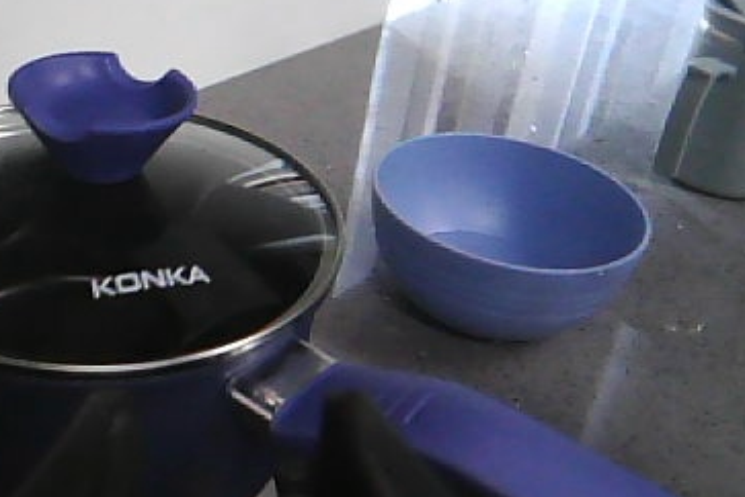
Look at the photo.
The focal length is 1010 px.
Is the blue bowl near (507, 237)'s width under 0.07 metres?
no
